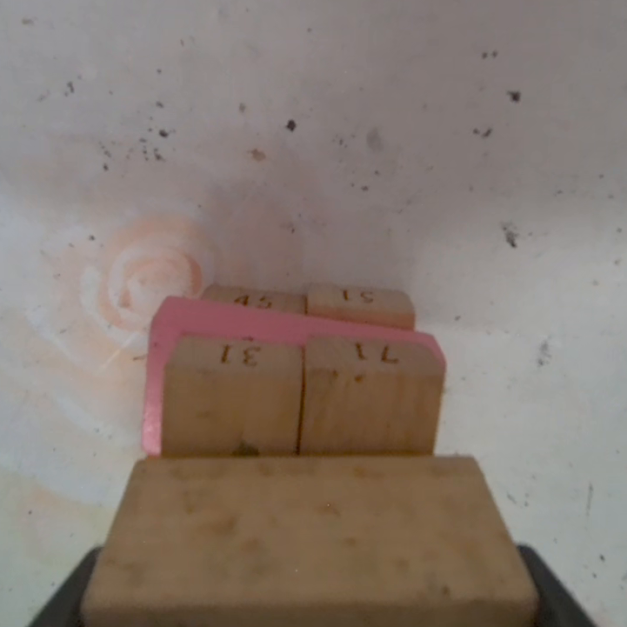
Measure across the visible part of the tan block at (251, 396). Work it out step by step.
Physical size ≈ 2.4 cm
Edge pixels: (163, 396), (301, 396)
Size in the image = 301 - 163 = 138 px
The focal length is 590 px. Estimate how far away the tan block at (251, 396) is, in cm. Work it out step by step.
Distance = focal length · physical size / size in the image = 590 · 2.4 / 138 = 10.3 cm
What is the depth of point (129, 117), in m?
0.135
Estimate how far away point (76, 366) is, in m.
0.150
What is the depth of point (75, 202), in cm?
14.0
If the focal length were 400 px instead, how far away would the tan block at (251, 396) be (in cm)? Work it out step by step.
Distance = focal length · physical size / size in the image = 400 · 2.4 / 138 = 7.0 cm
